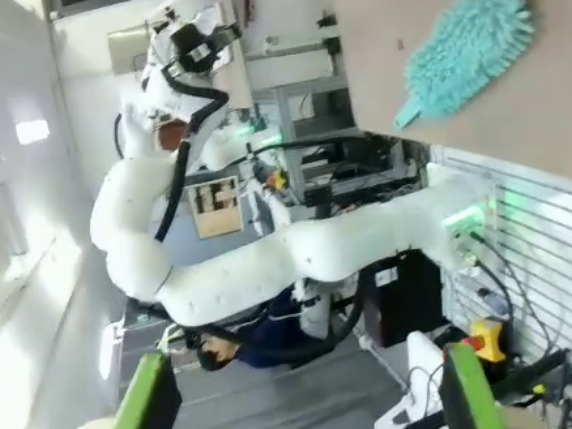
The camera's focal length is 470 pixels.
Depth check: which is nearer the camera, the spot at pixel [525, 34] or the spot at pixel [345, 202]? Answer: spot at pixel [525, 34]
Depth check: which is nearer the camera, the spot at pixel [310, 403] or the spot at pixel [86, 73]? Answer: spot at pixel [310, 403]
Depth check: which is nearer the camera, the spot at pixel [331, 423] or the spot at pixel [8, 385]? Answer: spot at pixel [8, 385]
